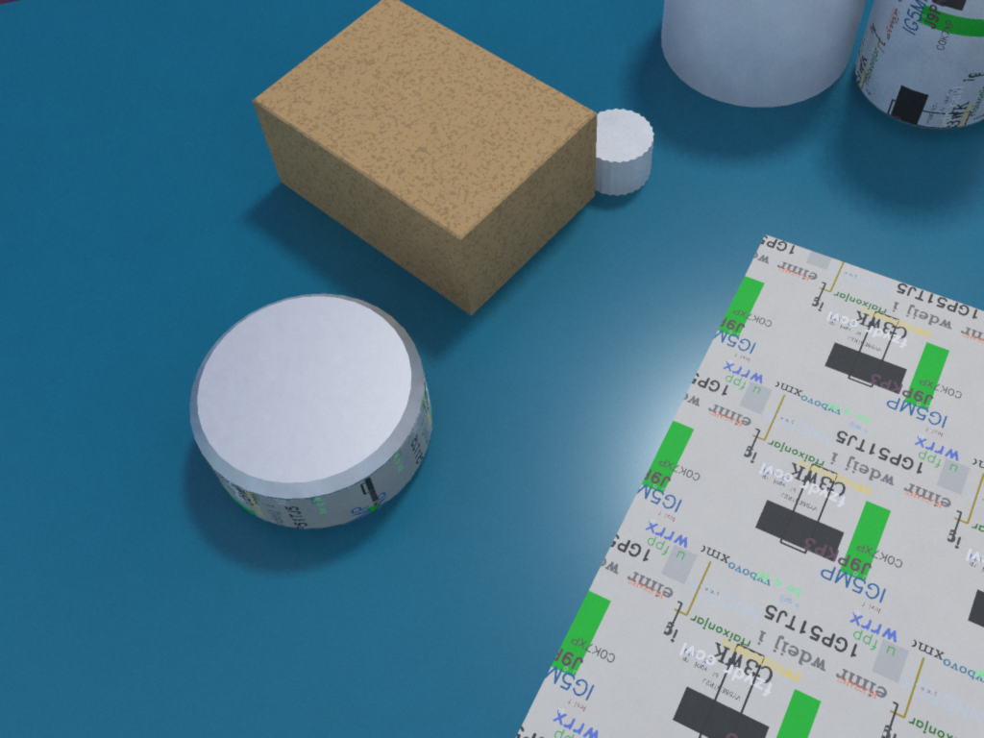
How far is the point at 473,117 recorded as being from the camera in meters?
0.41

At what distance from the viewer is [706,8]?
44.5 centimetres

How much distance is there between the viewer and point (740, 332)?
0.42 m

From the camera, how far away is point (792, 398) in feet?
1.31

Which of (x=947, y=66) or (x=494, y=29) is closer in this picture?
(x=947, y=66)

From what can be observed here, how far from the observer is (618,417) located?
1.311 feet

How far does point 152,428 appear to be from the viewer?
410mm

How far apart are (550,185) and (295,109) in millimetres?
108

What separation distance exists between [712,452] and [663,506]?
29mm

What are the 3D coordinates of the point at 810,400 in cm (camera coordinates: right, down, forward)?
(12.1, 1.2, 39.8)

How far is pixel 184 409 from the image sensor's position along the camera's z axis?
413mm

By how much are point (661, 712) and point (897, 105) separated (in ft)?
0.92

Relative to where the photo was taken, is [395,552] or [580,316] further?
[580,316]

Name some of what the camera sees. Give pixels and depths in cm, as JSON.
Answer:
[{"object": "cap", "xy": [622, 152], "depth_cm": 44.0}]

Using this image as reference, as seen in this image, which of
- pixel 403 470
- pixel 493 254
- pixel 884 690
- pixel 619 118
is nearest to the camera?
pixel 884 690

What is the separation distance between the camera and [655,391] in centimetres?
40.4

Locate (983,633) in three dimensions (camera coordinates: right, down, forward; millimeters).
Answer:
(163, 88, 349)

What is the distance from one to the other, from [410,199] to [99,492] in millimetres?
162
